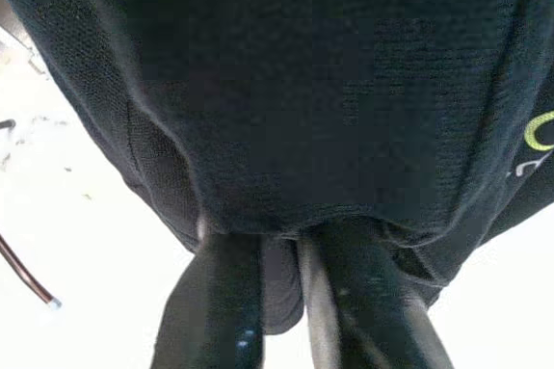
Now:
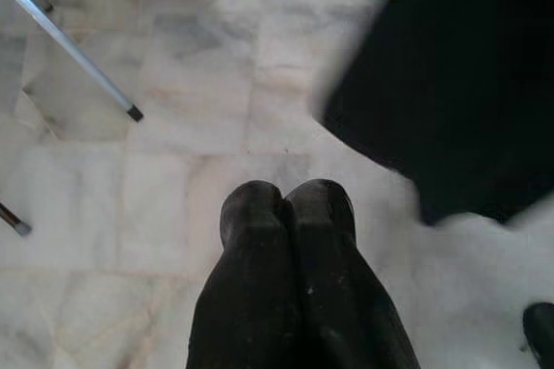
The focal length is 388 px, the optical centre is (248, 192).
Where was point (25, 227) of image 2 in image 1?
[57, 304]
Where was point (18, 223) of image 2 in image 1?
[51, 299]
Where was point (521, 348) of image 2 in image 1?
out of view
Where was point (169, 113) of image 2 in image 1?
hidden
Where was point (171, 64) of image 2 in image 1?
hidden
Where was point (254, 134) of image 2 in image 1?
hidden
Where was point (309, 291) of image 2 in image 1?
on the gripper
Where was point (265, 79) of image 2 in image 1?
hidden
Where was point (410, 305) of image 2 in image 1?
out of view
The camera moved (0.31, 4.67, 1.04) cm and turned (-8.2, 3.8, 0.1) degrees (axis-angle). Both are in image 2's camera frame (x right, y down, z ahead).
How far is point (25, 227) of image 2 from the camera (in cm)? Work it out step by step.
Same point in image 1: (57, 304)
Lens distortion: small
With the camera's turn undone = (57, 304) rotated by (8.2, -3.8, -0.1) degrees = (31, 249)
Disparity in y = 249 - 227 = 22 px
Pixels from centre = 249 - 192 = 57 px
Depth = (focal length · move down - pixels from centre · move ahead) / disparity = (388 · 4.67 - 57 · 1.04) / 22 = (1811.96 - 59.28) / 22 = 1752.68 / 22 = 79.7 cm
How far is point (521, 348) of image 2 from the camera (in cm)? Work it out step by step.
Same point in image 1: out of view, so can't triangulate
Depth ≈ 58.5 cm
